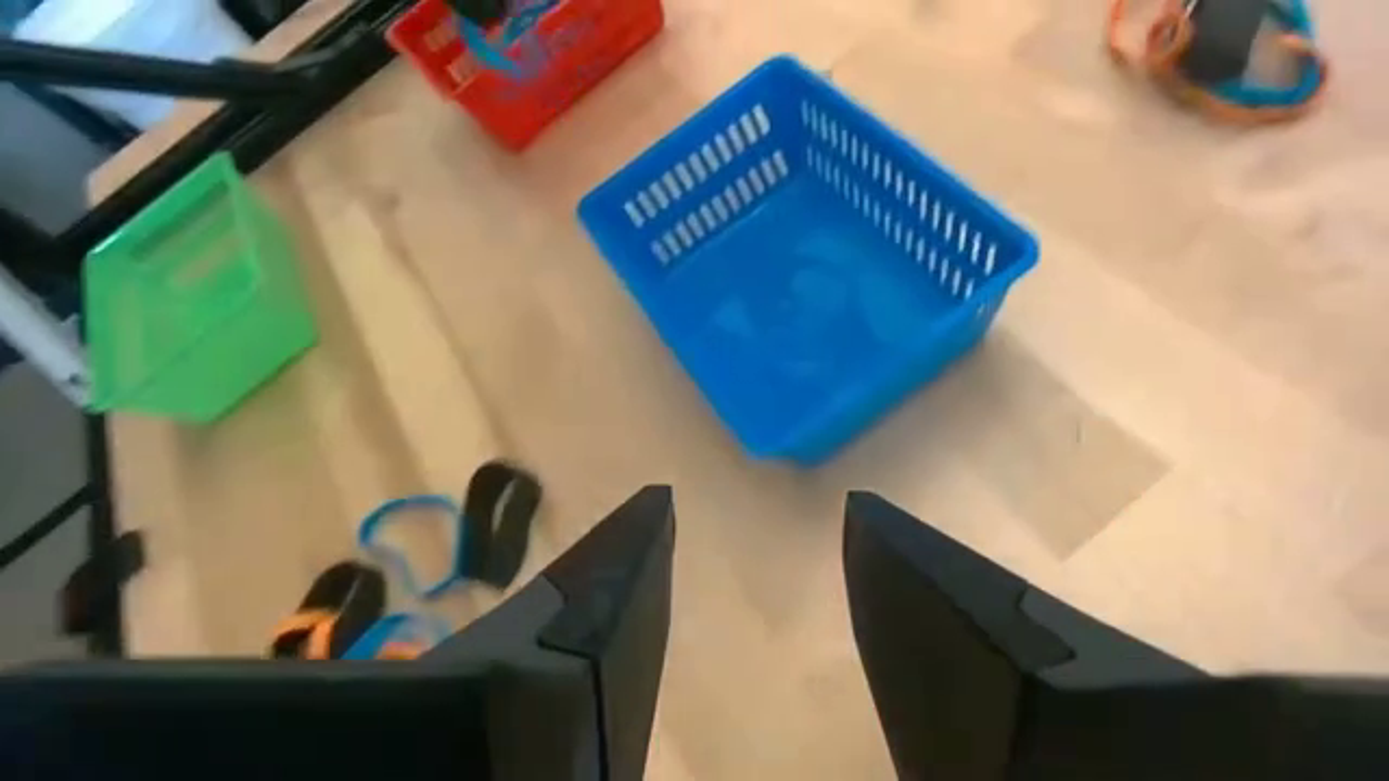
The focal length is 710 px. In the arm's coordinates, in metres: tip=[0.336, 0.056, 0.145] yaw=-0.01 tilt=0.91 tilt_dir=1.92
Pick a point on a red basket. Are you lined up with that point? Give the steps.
Red basket: at (587, 33)
Spot straight below the gripper: (917, 647)
Error right in the picture ≈ -0.132 m
Error up in the picture ≈ 0.334 m
Picture right, in the arm's axes = (cos(yaw), sin(yaw)) = (cos(-0.01), sin(-0.01)) = (1.000, -0.010)
Picture up, in the arm's axes = (-sin(yaw), cos(yaw)) = (0.010, 1.000)
Move = error right · picture right + error up · picture up = -0.132 · (1.000, -0.010) + 0.334 · (0.010, 1.000) = (-0.129, 0.335) m
Target = tip + move = (0.336, 0.056) + (-0.129, 0.335) = (0.207, 0.391) m
Distance to move = √((-0.129)² + 0.335²) = 0.359 m
Lined up (within 0.02 m)? 0.359 ≥ 0.02, so no
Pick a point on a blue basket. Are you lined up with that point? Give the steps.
Blue basket: at (817, 261)
Spot straight below the gripper: (917, 647)
Error right in the picture ≈ -0.022 m
Error up in the picture ≈ 0.165 m
Picture right, in the arm's axes = (cos(yaw), sin(yaw)) = (cos(-0.01), sin(-0.01)) = (1.000, -0.010)
Picture up, in the arm's axes = (-sin(yaw), cos(yaw)) = (0.010, 1.000)
Move = error right · picture right + error up · picture up = -0.022 · (1.000, -0.010) + 0.165 · (0.010, 1.000) = (-0.020, 0.165) m
Target = tip + move = (0.336, 0.056) + (-0.020, 0.165) = (0.316, 0.221) m
Distance to move = √((-0.020)² + 0.165²) = 0.166 m
Lined up (within 0.02 m)? 0.166 ≥ 0.02, so no
